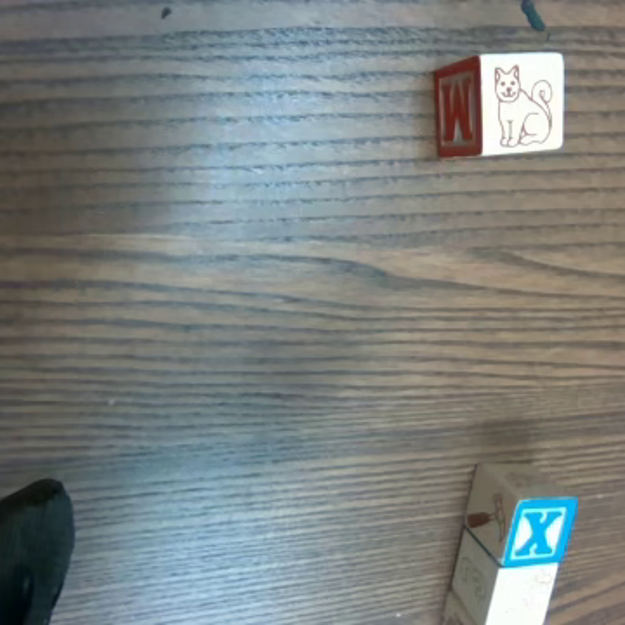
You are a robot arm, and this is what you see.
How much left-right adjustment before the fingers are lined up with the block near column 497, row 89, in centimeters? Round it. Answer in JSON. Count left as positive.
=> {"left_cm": -4}
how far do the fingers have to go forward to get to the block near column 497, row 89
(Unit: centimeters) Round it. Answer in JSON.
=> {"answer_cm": 11}
